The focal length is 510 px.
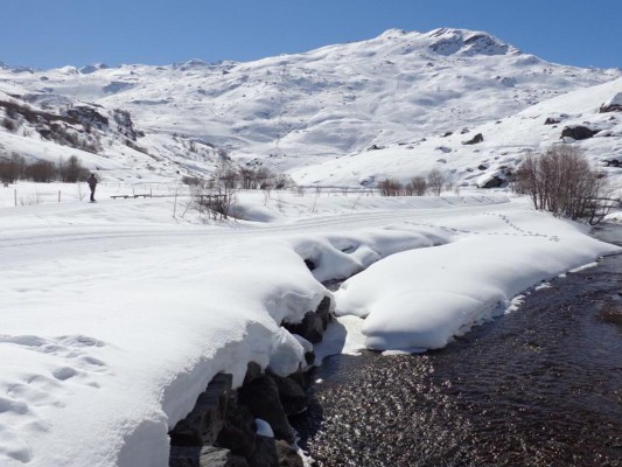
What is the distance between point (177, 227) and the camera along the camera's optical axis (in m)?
23.9

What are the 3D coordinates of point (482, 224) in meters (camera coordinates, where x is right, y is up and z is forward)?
(10.27, 0.52, 29.95)

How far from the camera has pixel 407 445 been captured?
827 cm

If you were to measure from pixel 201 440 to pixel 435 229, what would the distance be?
76.2ft

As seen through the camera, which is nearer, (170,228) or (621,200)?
(170,228)

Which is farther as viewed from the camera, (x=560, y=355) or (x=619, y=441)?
(x=560, y=355)

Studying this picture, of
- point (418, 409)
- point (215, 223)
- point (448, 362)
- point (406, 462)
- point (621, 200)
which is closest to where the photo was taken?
point (406, 462)

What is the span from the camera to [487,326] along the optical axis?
550 inches

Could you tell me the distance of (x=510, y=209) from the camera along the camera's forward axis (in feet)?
125

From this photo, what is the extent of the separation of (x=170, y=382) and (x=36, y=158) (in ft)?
241

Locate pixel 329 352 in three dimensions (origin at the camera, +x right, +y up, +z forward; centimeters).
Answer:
(48, -289, 1261)

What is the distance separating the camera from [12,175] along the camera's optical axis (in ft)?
157

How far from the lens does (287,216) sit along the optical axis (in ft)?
104

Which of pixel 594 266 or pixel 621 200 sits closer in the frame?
pixel 594 266

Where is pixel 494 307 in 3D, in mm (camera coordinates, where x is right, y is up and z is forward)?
(5568, -2255, 15207)

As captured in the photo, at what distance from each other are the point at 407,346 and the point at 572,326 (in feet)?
16.7

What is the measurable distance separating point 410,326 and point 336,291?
516cm

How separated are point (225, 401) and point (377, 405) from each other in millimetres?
3368

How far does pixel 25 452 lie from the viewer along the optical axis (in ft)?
14.9

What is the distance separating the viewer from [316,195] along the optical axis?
3935cm

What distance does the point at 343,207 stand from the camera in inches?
1491

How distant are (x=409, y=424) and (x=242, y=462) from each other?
363 centimetres

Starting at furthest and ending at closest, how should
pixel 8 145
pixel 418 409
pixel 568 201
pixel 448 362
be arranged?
pixel 8 145
pixel 568 201
pixel 448 362
pixel 418 409
